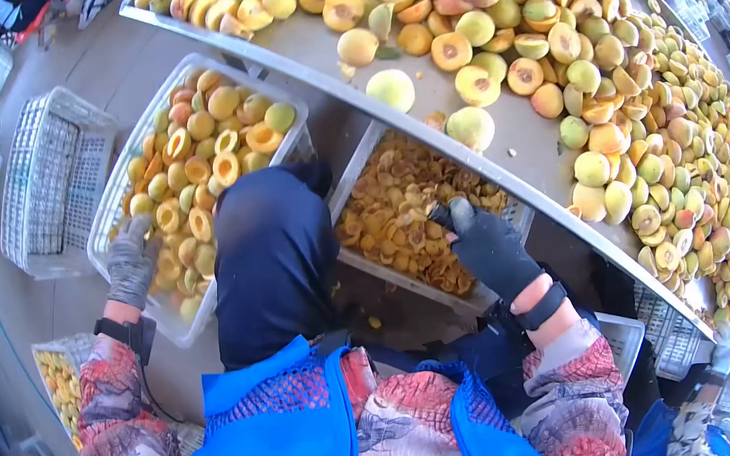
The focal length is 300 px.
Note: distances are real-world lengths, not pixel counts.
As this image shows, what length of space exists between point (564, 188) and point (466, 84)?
0.737 ft

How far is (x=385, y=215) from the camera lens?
0.542 m

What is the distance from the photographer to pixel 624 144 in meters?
0.339

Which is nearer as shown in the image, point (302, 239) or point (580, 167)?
point (302, 239)

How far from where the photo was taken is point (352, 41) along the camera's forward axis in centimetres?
36.6

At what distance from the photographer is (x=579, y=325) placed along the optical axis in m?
0.265

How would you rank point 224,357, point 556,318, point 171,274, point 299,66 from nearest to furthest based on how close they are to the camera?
point 556,318, point 299,66, point 224,357, point 171,274

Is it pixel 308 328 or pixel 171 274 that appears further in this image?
pixel 171 274

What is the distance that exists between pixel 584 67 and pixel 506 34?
0.435 ft

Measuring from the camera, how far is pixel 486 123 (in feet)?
1.196

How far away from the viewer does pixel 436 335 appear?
0.740 meters

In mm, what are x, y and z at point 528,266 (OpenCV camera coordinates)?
(184, 46, 306)

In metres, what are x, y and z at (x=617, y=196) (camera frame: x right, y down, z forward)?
(0.380, -0.041, 0.337)

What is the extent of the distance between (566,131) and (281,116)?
0.488m

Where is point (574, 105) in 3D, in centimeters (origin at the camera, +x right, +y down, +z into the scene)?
(32.4, -18.7, 35.9)

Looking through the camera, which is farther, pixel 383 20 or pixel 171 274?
pixel 171 274

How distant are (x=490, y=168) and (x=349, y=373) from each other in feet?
0.908

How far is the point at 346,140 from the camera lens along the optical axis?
785mm

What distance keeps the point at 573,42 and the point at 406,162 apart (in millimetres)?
400

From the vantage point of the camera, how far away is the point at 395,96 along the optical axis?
1.179ft

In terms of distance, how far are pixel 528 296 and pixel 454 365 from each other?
11.5cm

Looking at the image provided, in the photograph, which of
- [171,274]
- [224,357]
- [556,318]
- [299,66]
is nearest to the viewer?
[556,318]

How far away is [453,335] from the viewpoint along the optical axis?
2.462ft
